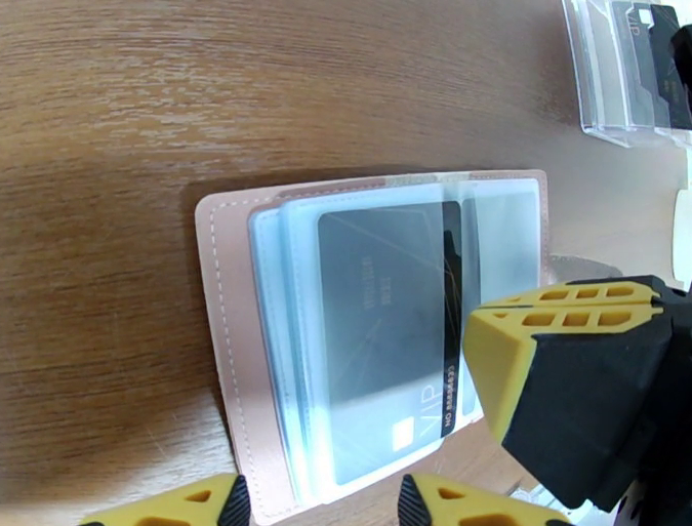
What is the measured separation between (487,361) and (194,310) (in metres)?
0.082

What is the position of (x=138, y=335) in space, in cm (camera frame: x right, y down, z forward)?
(-5.1, 1.8, 9.6)

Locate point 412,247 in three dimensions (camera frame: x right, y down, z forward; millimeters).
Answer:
(20, -5, 128)

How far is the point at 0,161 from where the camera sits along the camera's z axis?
72 millimetres

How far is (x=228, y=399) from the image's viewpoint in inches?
4.27

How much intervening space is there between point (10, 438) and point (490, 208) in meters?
0.168

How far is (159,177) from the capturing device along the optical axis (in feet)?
0.313

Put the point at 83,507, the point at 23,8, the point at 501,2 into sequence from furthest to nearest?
the point at 501,2
the point at 83,507
the point at 23,8

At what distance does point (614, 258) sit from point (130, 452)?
0.983ft

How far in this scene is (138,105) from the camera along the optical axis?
9.0 centimetres

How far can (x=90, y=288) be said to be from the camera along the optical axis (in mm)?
88

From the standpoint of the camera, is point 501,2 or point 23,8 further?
point 501,2

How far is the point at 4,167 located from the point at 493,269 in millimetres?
156

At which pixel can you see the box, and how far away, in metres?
(606,61), 0.224 metres

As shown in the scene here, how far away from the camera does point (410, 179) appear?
0.445 feet

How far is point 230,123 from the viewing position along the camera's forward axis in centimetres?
10.4

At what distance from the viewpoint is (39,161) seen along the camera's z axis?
7.8cm

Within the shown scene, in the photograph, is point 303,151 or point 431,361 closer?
point 303,151
